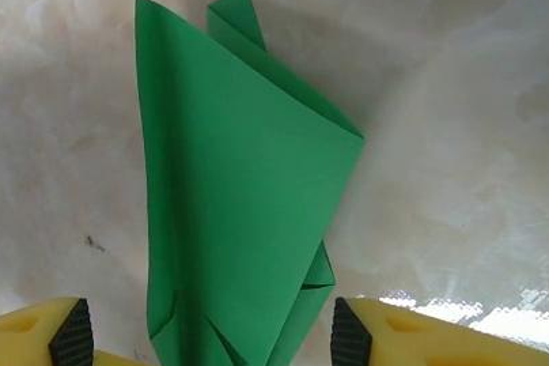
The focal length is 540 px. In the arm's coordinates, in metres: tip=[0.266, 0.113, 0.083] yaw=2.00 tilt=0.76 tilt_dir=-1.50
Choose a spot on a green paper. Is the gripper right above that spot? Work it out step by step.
Green paper: at (253, 155)
Where the gripper would land: (390, 207)
Error right in the image ≈ -0.042 m
Error up in the image ≈ 0.009 m
Image right, in the arm's axes = (cos(yaw), sin(yaw)) = (cos(2.00), sin(2.00)) = (-0.416, 0.909)
Image up, in the arm's axes = (-sin(yaw), cos(yaw)) = (-0.909, -0.416)
Move = error right × image right + error up × image up = -0.042 × (-0.416, 0.909) + 0.009 × (-0.909, -0.416) = (0.009, -0.042) m
Goal = tip + move = (0.266, 0.113) + (0.009, -0.042) = (0.275, 0.071) m
Distance to move = √(0.009² + (-0.042)²) = 0.043 m
Lined up (within 0.02 m)? 0.043 ≥ 0.02, so no
